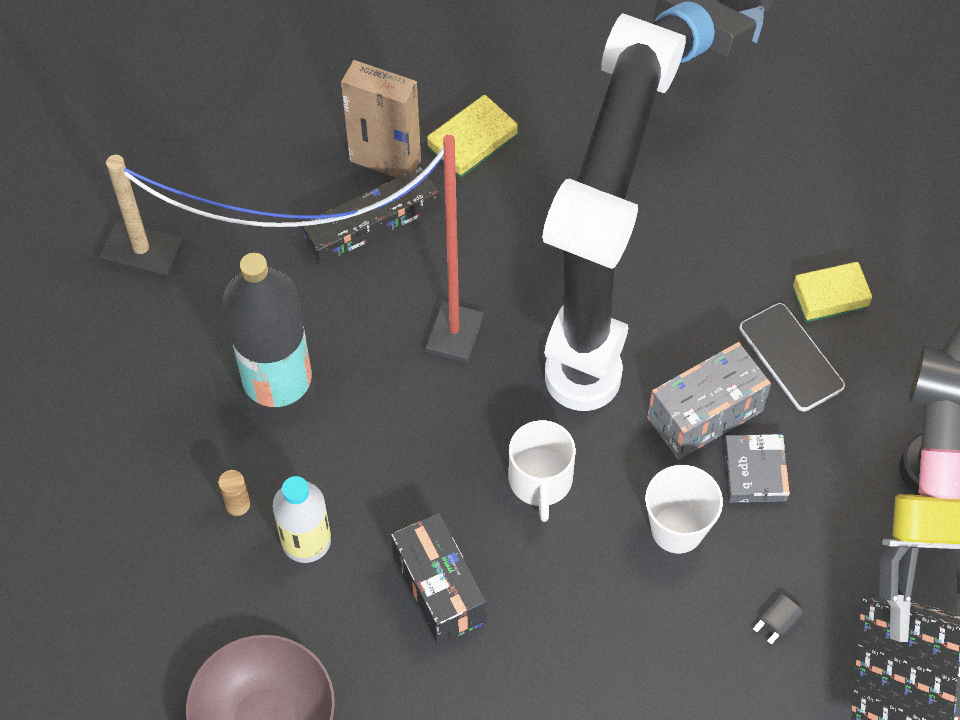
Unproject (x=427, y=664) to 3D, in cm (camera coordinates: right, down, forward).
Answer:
(-6.2, 36.1, 221.9)

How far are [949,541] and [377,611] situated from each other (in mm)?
694

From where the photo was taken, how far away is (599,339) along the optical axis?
2250 mm

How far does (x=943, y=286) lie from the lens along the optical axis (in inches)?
97.04

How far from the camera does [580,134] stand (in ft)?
8.471

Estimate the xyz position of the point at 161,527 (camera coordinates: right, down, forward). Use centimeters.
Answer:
(-39.2, 20.6, 230.4)

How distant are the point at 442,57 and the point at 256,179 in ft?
1.067

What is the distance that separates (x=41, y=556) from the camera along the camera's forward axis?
2.286 m

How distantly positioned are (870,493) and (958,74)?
0.671 meters

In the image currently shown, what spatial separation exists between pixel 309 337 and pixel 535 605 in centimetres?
46.9

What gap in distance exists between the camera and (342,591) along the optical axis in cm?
226.3

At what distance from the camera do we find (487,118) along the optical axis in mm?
2562

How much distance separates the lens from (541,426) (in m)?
2.295

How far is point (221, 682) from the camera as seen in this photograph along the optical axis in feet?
7.185

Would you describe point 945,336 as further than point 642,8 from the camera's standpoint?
No

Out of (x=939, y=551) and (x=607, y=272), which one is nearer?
(x=607, y=272)

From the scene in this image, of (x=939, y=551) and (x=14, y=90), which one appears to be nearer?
(x=939, y=551)
